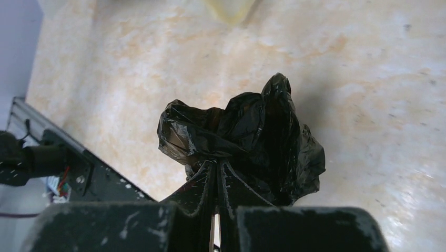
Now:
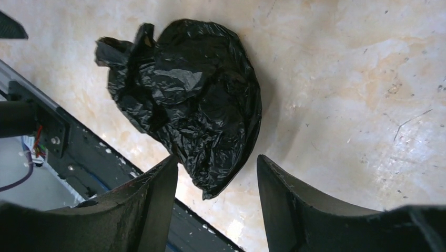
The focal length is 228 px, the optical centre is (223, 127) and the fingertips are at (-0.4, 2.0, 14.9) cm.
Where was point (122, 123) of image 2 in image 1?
[143, 160]
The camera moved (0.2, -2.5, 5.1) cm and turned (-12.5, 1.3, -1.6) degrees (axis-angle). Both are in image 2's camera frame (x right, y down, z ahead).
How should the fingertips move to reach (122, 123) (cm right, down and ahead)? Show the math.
Match in image 1: (143, 160)
Lens distortion: small
With the camera's turn undone = (143, 160) rotated by (12.5, -1.3, 1.6) degrees = (137, 108)
Shift in x = 137 - 122 = 15 px
Pixels from centre = 137 - 223 = -86 px
Depth = (focal length * move right - pixels from centre * move ahead) / shift = (228 * 0.2 - (-86) * 5.1) / 15 = (45.6 - (-438.6)) / 15 = 484.2 / 15 = 32.3 cm
Right of the camera = (x - centre x) * depth / focal length = (122 - 223) * 32.3 / 228 = -14.3 cm
Down from the camera = (y - centre y) * depth / focal length = (123 - 127) * 32.3 / 228 = -0.6 cm
Offset = (right, down, depth) - fingertips = (-14.3, -0.6, 32.3) - (-0.4, 2.0, 14.9) = (-13.9, -2.6, 17.4) cm
If I closed now, would that point be between the fingertips? no
